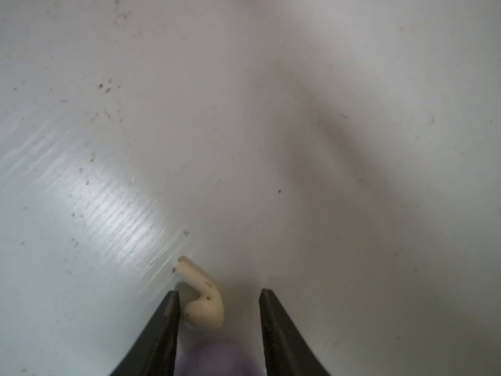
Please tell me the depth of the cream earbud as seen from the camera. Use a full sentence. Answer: The camera sees the cream earbud at a depth of 97mm.
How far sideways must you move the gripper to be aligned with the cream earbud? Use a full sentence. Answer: The left/right gap between the gripper fingers and the cream earbud measures 7mm left.
